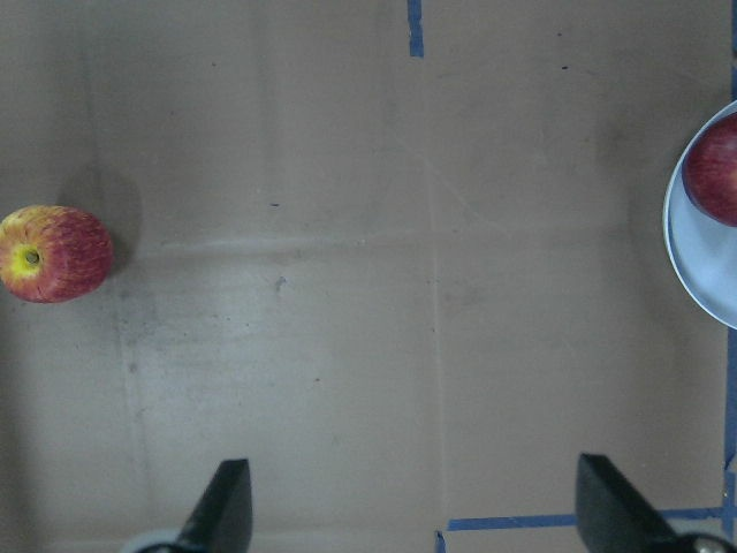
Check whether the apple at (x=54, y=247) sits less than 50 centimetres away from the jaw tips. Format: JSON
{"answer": true}
